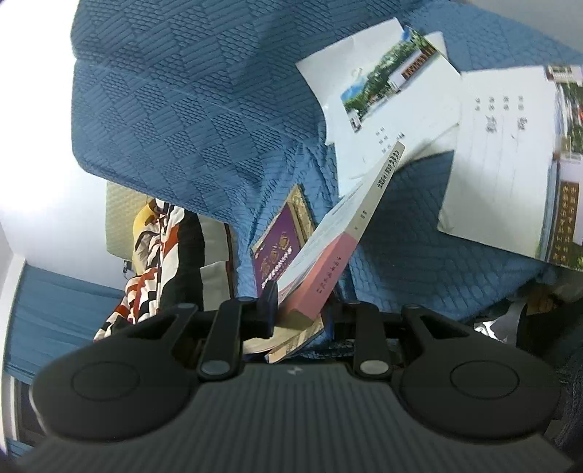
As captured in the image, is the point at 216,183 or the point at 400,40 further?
the point at 216,183

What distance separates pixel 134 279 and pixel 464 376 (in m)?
2.073

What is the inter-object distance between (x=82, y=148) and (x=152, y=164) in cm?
19.9

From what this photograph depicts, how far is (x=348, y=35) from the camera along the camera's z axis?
0.339 meters

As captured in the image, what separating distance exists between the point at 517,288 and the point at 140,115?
614 millimetres

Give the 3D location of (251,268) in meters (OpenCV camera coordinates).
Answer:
(-0.094, 0.098, 0.573)

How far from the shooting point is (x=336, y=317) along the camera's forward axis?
91 mm

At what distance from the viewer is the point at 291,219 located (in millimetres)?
432

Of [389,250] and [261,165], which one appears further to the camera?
[261,165]

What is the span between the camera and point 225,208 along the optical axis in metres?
0.661

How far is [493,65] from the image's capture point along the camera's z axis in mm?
179

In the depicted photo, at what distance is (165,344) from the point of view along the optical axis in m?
0.061

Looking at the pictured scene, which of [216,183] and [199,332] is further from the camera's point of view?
[216,183]

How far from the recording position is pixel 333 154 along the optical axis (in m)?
0.411

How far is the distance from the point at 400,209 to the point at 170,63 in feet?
1.269

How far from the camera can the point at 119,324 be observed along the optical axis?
133.3 centimetres

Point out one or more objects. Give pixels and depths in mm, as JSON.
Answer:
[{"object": "purple book", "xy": [279, 247], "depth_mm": 441}]

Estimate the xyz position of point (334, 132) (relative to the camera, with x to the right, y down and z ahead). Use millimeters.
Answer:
(62, -142, 401)
